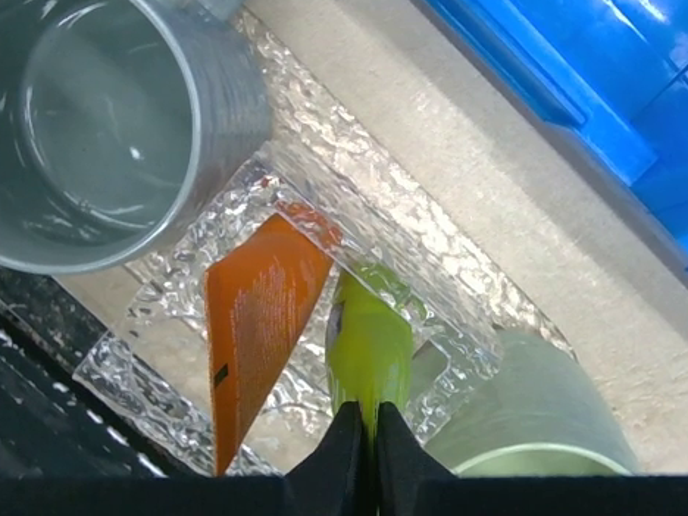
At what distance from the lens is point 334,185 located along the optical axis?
0.788ft

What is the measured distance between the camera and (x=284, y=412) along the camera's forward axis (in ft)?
0.97

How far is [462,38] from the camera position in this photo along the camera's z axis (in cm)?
23.1

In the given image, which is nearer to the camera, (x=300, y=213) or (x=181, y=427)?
(x=300, y=213)

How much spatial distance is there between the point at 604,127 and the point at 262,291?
0.13m

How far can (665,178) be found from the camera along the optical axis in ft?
0.65

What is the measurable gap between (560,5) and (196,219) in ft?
0.55

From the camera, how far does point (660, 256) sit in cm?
27.2

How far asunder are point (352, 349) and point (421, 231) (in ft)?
0.37

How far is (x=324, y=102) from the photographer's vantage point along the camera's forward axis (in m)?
0.26

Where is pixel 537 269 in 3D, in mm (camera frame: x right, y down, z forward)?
(85, 5, 276)

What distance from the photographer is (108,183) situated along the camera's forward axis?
0.26 meters

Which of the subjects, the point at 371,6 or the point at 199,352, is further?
the point at 371,6

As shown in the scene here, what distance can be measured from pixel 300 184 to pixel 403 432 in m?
0.10

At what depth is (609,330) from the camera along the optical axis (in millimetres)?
281

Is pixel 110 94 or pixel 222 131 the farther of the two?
pixel 110 94

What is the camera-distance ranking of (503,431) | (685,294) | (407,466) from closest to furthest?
(407,466) < (503,431) < (685,294)

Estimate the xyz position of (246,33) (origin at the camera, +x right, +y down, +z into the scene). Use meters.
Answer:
(-0.039, -0.090, 0.257)

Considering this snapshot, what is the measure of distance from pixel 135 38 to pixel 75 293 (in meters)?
0.12

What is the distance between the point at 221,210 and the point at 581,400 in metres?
0.14

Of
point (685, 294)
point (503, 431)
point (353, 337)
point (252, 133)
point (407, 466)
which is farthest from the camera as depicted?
point (685, 294)

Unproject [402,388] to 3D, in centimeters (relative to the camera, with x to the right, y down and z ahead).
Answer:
(1.5, 3.3, 16.2)

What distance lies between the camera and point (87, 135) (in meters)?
0.26
